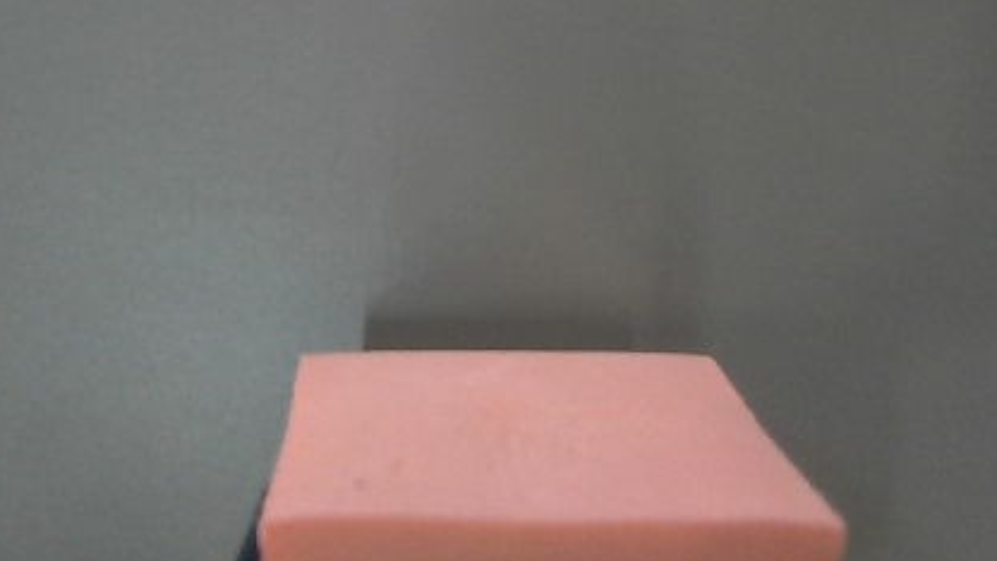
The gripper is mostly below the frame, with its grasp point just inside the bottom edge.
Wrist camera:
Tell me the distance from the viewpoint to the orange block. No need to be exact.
5 inches
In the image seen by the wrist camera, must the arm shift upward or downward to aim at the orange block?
up
